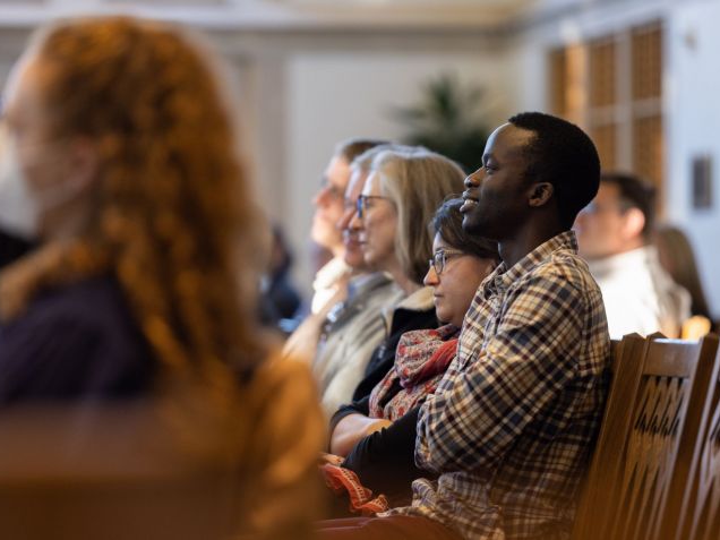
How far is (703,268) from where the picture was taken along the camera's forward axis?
19.9 m

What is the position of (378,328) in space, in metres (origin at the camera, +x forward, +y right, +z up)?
(6.83, 0.05, -0.17)

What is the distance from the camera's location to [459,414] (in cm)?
437

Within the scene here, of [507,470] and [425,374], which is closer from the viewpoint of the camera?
[507,470]

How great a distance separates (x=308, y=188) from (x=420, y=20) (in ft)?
7.29

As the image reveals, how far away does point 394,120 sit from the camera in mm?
26333

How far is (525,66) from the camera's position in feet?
85.2

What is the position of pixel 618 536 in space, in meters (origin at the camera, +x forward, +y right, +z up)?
(4.51, 0.49, -0.50)

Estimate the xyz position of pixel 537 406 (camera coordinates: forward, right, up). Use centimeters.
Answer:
(432, 32, -25)

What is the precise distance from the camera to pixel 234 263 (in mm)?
2721

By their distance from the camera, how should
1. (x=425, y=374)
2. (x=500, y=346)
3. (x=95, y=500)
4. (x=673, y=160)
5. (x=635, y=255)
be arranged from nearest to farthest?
1. (x=95, y=500)
2. (x=500, y=346)
3. (x=425, y=374)
4. (x=635, y=255)
5. (x=673, y=160)

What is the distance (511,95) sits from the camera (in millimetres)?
26783

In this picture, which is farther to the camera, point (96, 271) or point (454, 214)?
point (454, 214)

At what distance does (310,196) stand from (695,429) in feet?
72.3

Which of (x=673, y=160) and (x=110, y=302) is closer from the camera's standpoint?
(x=110, y=302)

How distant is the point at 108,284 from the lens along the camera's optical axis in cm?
262

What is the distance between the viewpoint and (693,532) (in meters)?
4.07

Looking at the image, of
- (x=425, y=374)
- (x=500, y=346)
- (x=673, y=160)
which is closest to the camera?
(x=500, y=346)

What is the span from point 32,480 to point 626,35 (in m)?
19.7

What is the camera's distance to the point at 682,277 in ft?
35.6

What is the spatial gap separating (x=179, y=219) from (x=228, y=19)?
938 inches

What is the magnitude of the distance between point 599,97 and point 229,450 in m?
20.6

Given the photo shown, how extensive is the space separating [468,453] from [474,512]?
0.18 metres
